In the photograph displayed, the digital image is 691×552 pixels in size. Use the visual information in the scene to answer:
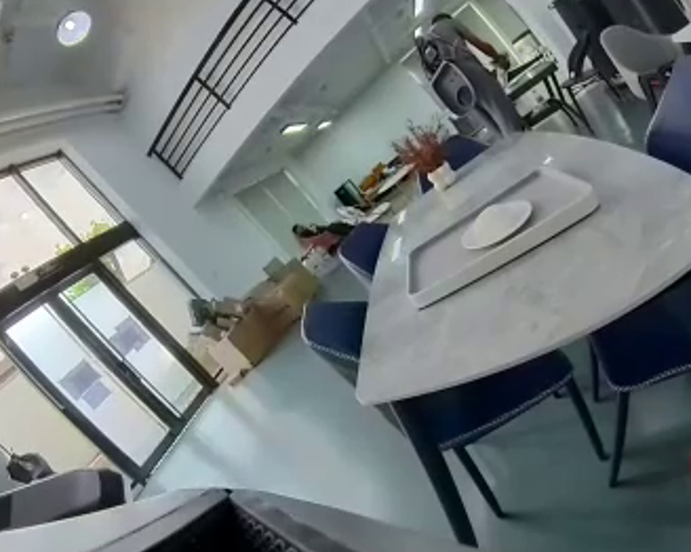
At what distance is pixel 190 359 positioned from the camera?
12.516ft

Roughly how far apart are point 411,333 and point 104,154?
5.62m

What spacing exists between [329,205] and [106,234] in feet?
15.40

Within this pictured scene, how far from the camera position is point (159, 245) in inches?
167.73

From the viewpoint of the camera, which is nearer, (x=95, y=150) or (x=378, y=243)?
(x=378, y=243)

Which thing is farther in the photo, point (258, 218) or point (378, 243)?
point (258, 218)

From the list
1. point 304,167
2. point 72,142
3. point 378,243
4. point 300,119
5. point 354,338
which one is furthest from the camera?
point 304,167

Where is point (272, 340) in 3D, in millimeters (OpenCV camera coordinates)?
(-887, 799, 3892)

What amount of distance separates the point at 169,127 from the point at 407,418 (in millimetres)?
5790

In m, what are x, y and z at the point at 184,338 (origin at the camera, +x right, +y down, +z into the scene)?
(-2.212, 0.835, 3.985)

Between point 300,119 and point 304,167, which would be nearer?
point 300,119

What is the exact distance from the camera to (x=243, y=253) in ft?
17.69

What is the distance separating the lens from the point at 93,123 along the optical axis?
13.710ft

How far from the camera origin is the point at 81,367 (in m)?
2.62

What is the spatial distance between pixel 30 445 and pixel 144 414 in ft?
4.46

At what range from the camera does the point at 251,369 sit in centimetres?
364.3

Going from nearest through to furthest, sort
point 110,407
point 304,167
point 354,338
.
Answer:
point 354,338, point 110,407, point 304,167

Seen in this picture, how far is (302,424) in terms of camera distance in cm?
209.5

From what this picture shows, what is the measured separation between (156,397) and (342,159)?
18.922 feet

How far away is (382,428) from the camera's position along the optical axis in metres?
1.68

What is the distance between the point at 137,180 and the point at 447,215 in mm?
5085

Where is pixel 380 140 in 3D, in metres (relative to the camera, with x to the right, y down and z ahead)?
(0.771, -2.693, 6.558)

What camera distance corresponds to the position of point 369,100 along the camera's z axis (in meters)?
6.21
